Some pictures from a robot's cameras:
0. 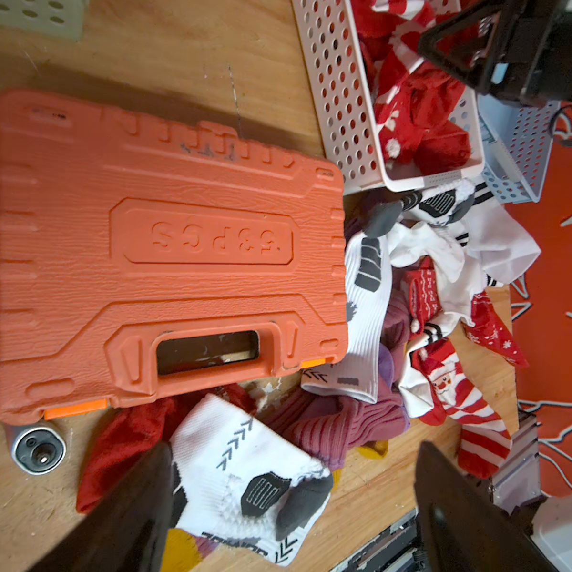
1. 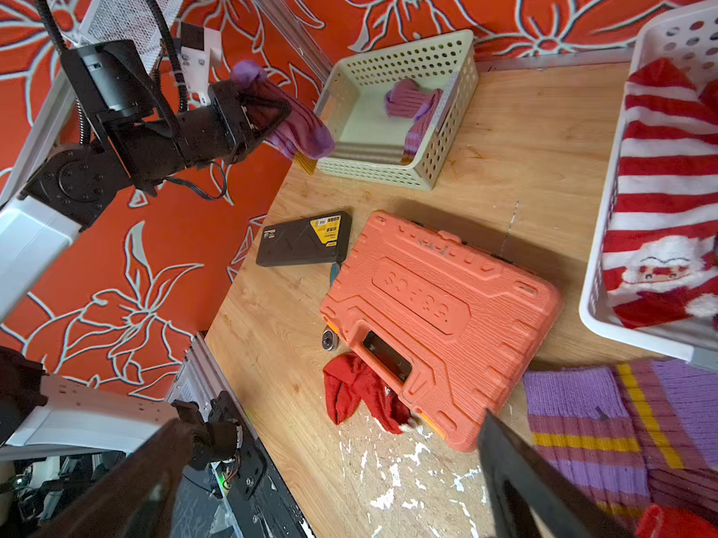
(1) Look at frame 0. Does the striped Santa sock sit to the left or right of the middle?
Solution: Right
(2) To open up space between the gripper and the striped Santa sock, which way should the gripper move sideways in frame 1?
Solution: Left
